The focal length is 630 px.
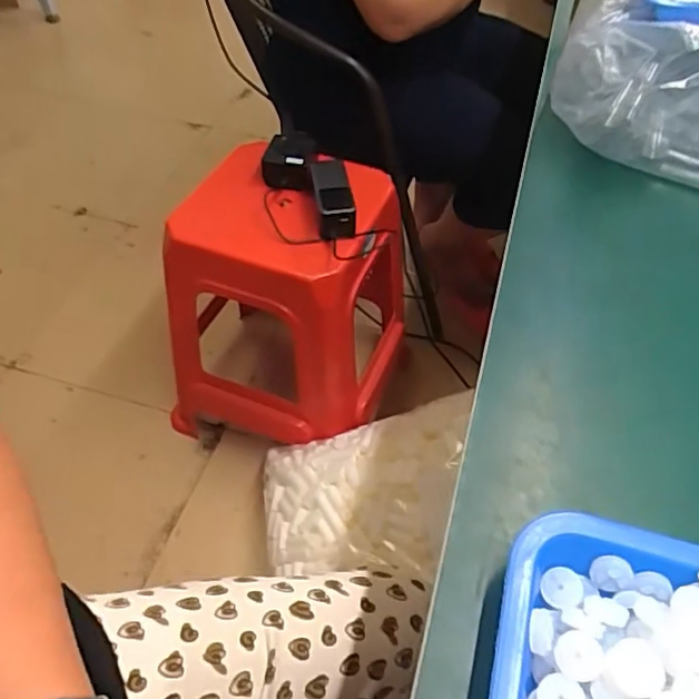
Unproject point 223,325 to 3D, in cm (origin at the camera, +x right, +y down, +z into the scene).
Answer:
(-30.9, -5.8, 154.9)

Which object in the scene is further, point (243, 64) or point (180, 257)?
point (243, 64)

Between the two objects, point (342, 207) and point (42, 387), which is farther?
point (42, 387)

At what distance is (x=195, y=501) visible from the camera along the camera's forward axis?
1169mm

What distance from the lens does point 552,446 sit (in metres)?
0.410

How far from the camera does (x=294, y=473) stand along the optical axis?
3.389 ft

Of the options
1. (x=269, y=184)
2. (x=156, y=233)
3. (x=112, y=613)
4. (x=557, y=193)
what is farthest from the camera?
(x=156, y=233)

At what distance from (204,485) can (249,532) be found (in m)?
0.139

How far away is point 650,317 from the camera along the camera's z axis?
50.4 cm

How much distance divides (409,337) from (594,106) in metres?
0.881

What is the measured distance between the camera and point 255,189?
3.350 ft

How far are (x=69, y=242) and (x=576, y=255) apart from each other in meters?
1.705

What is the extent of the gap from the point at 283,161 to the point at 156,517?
67.1 centimetres

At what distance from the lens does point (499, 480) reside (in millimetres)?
392

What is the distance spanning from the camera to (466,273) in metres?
1.611

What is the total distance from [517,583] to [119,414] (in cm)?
112.6

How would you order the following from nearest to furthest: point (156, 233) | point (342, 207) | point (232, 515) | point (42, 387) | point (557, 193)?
point (557, 193)
point (342, 207)
point (232, 515)
point (42, 387)
point (156, 233)

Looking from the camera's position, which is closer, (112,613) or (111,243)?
(112,613)

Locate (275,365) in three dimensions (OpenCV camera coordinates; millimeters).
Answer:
(-178, 39, 1525)

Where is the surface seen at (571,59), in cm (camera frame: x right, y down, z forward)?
(22.5, -29.4, 64.3)

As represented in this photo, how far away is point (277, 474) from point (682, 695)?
2.713 ft

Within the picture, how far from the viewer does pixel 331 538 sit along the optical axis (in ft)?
3.047

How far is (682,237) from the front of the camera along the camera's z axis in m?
0.561
